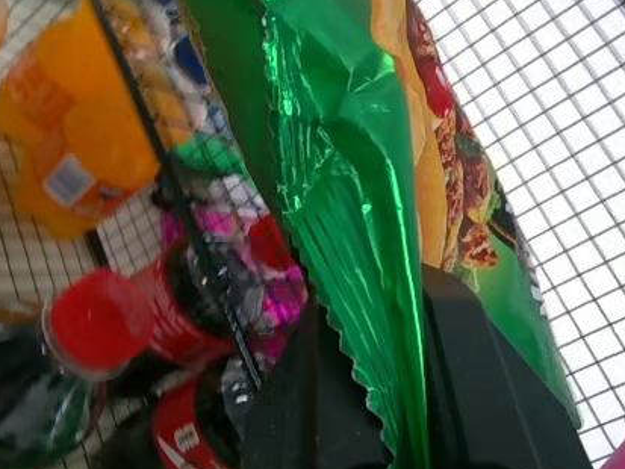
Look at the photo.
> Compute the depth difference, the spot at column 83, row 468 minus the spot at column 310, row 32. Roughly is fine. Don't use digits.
twenty-three centimetres
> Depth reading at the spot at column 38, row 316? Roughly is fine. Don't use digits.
twenty centimetres
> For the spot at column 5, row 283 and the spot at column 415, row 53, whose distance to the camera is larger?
the spot at column 5, row 283
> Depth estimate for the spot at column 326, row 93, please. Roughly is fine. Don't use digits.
eight centimetres
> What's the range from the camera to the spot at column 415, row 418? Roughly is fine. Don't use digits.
six centimetres
